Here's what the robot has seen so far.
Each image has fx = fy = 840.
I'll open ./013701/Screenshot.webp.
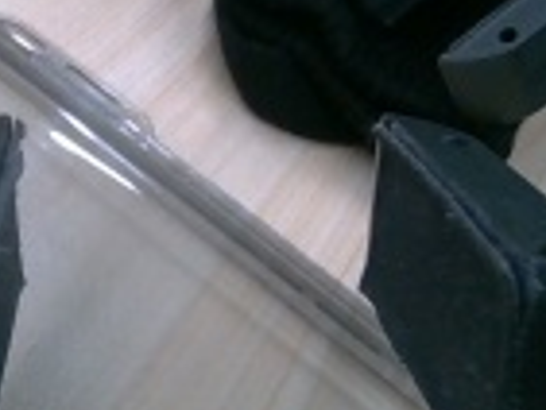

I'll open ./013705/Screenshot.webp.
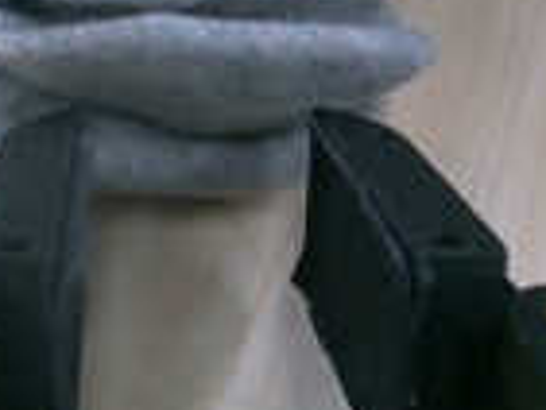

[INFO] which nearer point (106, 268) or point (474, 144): point (106, 268)
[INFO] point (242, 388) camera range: 12cm
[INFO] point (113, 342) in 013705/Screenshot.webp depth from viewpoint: 11cm
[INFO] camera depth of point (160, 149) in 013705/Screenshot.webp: 10cm
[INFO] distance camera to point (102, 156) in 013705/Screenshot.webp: 10cm
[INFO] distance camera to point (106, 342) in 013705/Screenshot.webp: 11cm
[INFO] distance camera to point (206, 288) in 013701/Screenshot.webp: 16cm
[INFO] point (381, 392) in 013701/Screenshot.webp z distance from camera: 17cm
